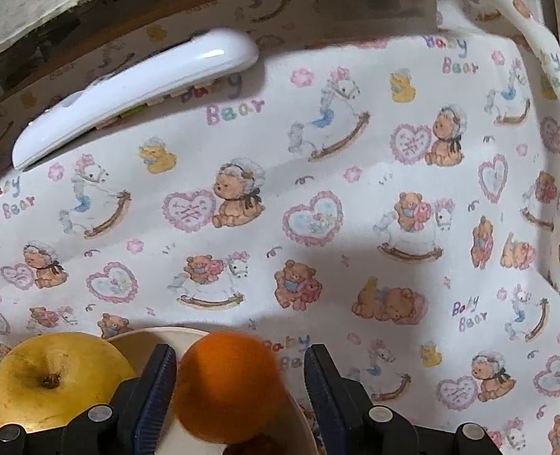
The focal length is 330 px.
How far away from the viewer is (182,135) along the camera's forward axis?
0.145m

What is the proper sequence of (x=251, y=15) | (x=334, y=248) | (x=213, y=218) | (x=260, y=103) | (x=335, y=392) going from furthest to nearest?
1. (x=251, y=15)
2. (x=334, y=248)
3. (x=213, y=218)
4. (x=260, y=103)
5. (x=335, y=392)

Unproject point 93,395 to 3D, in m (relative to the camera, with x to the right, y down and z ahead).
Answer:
(-0.077, 0.069, 0.105)

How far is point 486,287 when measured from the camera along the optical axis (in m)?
0.196

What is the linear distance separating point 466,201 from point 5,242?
0.291m

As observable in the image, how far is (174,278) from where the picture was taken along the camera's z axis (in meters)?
0.189

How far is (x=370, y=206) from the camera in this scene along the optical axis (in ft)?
0.613

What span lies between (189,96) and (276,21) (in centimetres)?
13.1

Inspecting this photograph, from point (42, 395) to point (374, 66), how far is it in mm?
216

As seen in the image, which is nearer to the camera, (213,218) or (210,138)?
(210,138)

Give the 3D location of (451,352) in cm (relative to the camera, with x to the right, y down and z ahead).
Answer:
(11.6, 7.8, 18.2)

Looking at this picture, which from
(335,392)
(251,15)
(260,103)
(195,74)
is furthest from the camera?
(251,15)

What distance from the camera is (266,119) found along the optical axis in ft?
0.489

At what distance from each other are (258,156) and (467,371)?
7.11 inches

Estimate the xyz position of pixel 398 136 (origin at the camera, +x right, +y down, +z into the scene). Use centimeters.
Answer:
(6.8, -5.3, 17.1)

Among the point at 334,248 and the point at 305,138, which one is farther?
the point at 334,248

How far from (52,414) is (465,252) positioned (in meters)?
0.238

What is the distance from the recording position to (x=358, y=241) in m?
0.193

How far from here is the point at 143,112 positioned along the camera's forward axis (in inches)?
5.31

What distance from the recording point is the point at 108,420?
0.062 metres

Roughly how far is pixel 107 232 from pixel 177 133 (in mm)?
71

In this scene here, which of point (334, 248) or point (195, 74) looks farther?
point (334, 248)

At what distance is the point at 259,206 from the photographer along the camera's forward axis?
0.582 ft
